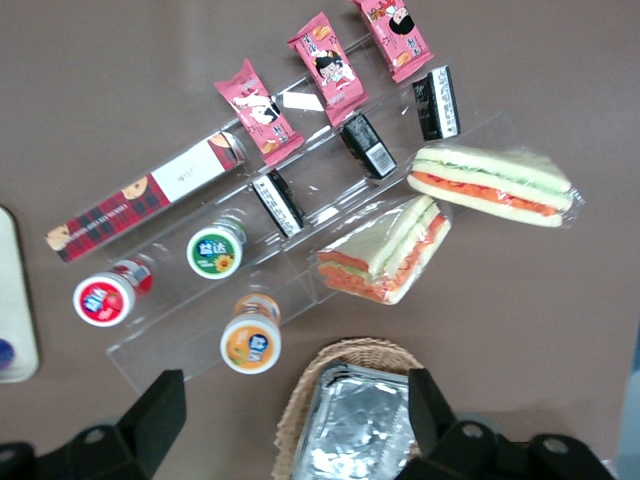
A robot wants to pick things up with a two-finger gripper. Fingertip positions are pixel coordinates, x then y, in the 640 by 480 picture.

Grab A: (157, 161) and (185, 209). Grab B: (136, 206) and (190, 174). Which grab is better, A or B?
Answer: A

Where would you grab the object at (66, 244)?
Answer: [[136, 174], [166, 220]]

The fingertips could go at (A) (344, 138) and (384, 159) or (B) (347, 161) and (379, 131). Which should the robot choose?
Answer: B

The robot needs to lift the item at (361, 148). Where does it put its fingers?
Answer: [[346, 162], [383, 135]]

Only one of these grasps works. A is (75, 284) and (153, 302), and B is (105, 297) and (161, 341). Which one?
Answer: A

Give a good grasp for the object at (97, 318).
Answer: [[91, 264], [137, 320]]

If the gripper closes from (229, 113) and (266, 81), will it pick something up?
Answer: Yes

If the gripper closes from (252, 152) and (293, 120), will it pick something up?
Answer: No

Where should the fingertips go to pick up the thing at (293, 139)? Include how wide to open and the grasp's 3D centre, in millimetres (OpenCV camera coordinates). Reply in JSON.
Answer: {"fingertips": [[229, 114], [269, 84]], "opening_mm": 65, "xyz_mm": [-98, -184, 499]}

